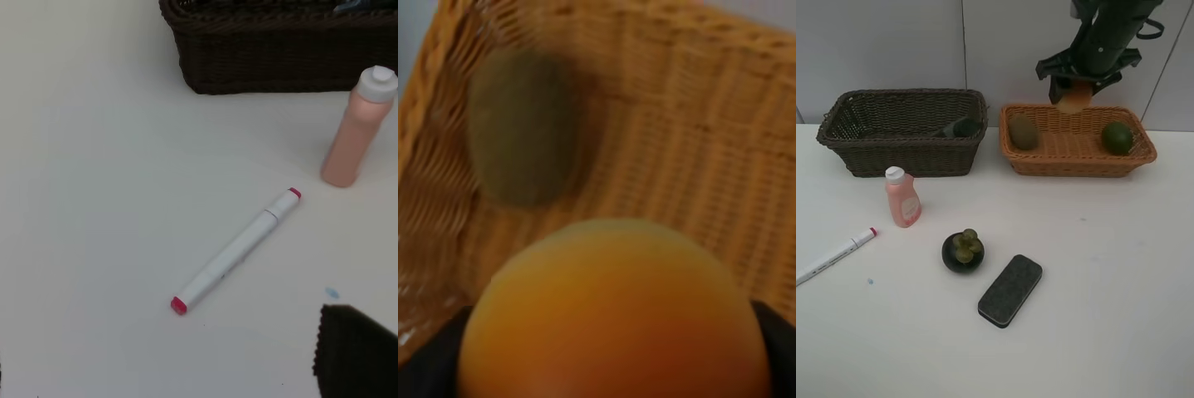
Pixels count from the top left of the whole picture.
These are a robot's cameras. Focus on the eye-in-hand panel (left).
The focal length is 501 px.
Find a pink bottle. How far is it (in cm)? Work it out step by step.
Pixel: (358, 127)
Edge pixels: (342, 117), (375, 134)
Span in the image = √((375 − 342)² + (134 − 117)²) = 37 px
Physical span ≈ 2.7 cm
Distance from the camera = focal length × physical span ÷ span in the image = 501 × 2.7 ÷ 37 = 36.6 cm
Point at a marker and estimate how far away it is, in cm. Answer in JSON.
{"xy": [237, 251], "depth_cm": 38.4}
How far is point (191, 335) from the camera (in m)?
0.354
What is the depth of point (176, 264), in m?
0.390
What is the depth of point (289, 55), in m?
0.453
